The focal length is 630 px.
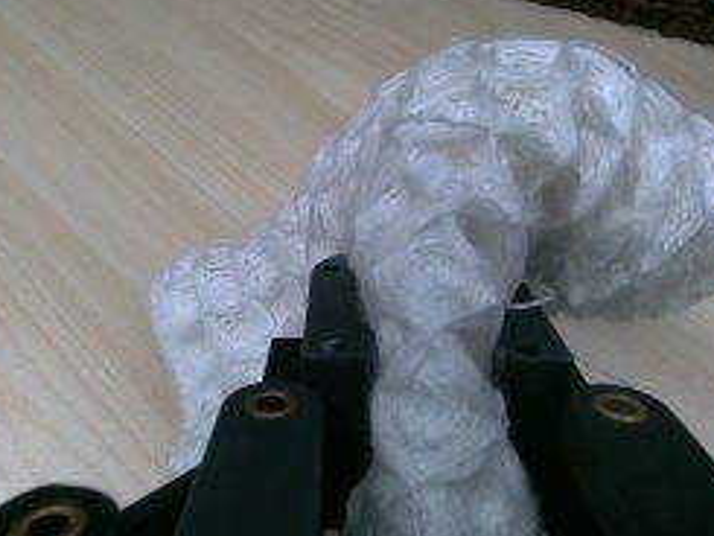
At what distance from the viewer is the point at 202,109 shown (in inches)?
7.32

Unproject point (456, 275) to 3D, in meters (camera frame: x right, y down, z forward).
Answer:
(0.013, 0.001, 0.081)

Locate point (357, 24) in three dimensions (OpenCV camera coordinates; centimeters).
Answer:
(0.0, -8.0, 20.6)

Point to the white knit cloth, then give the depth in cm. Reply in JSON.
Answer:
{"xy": [517, 184], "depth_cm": 8.3}

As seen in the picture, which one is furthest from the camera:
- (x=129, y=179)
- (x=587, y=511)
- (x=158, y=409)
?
(x=129, y=179)

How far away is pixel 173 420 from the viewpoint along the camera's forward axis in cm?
14.0

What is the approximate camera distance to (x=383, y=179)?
0.287ft

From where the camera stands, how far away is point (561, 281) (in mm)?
97

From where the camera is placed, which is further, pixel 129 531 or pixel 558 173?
pixel 558 173

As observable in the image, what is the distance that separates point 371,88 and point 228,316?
98mm

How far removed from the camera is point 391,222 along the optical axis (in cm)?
8.4

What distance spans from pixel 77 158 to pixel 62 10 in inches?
2.57

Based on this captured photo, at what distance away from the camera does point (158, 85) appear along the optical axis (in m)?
0.190

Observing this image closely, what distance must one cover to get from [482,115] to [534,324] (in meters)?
0.029

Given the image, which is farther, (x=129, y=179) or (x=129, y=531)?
(x=129, y=179)

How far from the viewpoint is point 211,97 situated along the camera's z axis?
188mm

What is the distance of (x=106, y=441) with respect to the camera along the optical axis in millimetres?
138

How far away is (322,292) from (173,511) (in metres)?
0.036
